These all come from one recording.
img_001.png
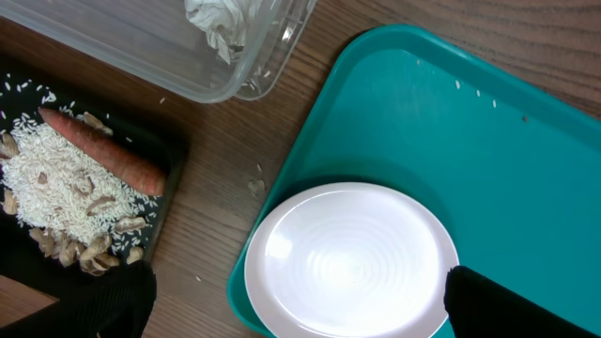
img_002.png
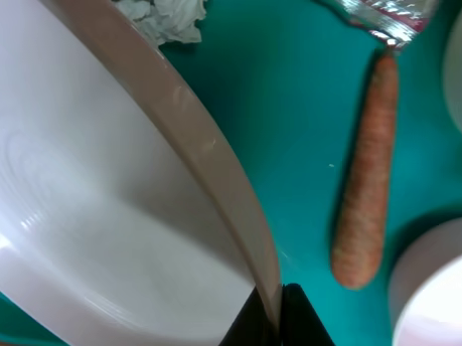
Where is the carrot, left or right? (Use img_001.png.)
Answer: left
